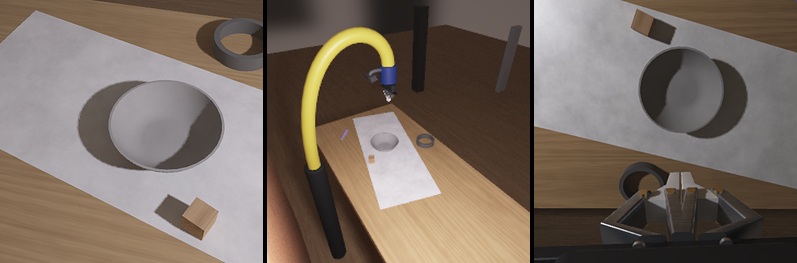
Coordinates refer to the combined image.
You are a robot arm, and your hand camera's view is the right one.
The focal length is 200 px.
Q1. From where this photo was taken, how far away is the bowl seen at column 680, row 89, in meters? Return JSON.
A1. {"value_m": 0.361}

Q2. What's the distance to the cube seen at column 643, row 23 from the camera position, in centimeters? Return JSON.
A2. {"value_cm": 31.1}

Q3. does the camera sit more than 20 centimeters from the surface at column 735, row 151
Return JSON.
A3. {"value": true}

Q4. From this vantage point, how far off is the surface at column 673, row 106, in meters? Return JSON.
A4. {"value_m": 0.372}

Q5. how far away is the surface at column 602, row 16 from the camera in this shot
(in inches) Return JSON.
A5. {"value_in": 13.4}

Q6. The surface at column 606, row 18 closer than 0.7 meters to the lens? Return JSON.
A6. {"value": true}

